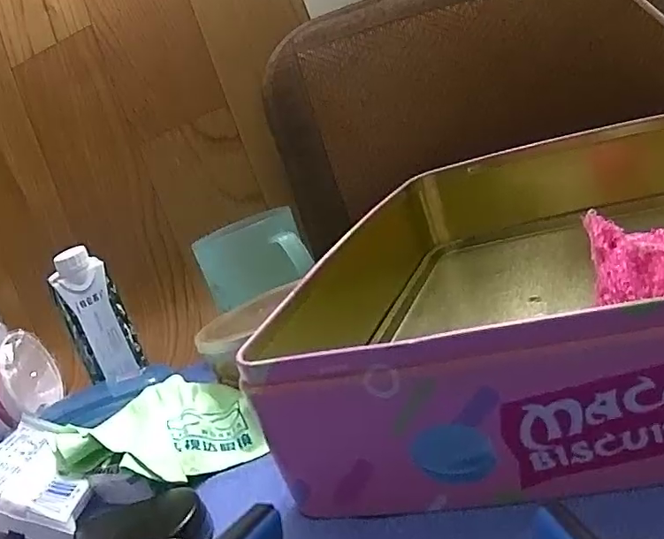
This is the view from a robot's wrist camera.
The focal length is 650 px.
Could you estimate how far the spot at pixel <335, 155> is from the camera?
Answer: Close to 20.4 in.
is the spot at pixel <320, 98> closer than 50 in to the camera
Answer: yes
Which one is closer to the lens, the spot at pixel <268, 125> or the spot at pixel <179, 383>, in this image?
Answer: I'd say the spot at pixel <179, 383>.
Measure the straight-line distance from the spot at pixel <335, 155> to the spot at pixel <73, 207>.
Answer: Roughly 9.7 in in a straight line.
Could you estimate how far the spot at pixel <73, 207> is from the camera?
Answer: I'd estimate 22.5 in.
